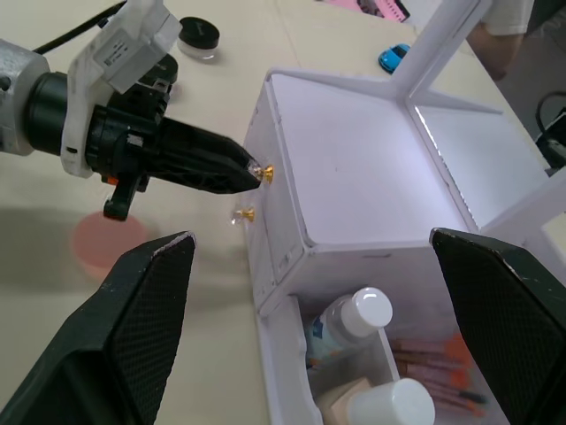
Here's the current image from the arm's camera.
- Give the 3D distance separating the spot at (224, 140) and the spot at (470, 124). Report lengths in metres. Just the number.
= 0.234
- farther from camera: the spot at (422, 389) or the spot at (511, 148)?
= spot at (511, 148)
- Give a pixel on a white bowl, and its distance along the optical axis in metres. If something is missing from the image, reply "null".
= null
